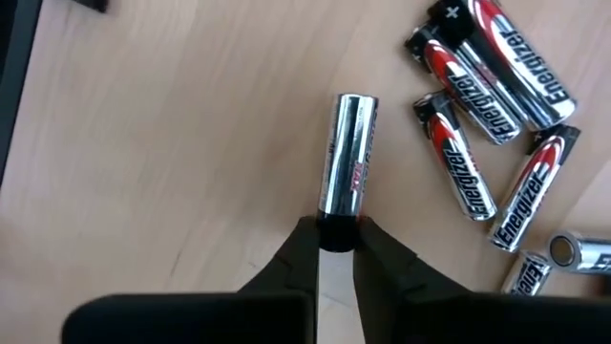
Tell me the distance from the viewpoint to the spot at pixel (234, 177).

9.7 cm

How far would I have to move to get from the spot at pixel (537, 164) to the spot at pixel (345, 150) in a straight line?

5.5 cm

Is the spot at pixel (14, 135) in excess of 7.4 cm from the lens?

yes

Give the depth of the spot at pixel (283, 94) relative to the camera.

8.9 cm

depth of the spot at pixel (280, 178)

9.6 cm

